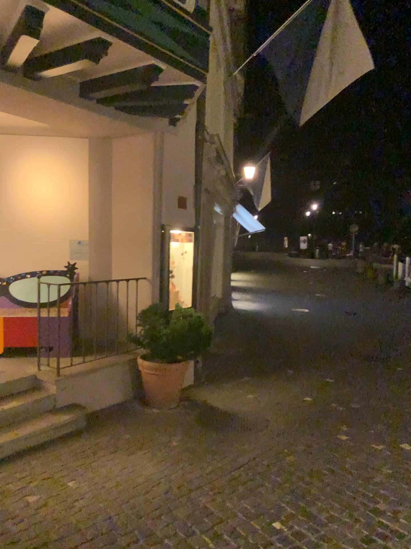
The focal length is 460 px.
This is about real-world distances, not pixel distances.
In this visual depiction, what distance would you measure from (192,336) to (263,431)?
1128 mm

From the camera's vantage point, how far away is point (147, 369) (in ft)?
15.2

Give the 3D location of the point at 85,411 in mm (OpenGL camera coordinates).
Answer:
(-1115, -1341, -4281)

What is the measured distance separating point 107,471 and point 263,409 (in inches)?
76.3

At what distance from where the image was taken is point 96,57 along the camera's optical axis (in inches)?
134

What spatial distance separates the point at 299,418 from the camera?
178 inches

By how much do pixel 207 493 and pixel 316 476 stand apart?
0.85 meters

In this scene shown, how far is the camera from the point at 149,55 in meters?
3.54

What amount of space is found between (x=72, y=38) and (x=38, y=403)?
2.98 metres

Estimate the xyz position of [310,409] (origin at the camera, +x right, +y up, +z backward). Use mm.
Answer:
(1104, -1470, -4766)

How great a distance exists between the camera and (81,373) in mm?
4480

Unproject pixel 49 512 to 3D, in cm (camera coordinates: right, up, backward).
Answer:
(-94, -147, -276)

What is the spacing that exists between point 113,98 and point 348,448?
365 cm

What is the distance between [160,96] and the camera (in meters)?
4.17

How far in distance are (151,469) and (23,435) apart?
1.08 m

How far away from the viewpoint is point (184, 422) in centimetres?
430

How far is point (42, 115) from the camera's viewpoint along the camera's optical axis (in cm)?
434

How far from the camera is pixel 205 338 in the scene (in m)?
4.74
